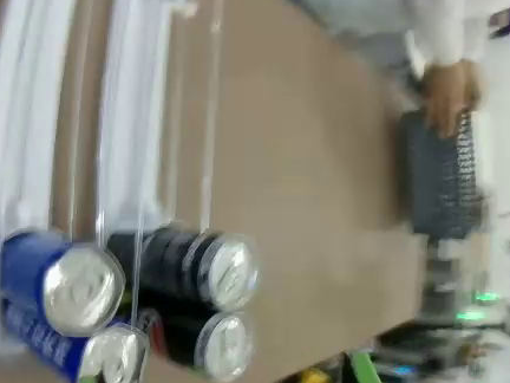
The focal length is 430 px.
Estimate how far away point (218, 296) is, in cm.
30.2
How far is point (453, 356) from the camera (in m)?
2.370
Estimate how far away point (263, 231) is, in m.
0.570
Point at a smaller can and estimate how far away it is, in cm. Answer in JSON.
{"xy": [208, 342], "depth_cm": 29.8}
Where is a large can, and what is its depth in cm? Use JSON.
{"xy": [71, 283], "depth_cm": 22.5}
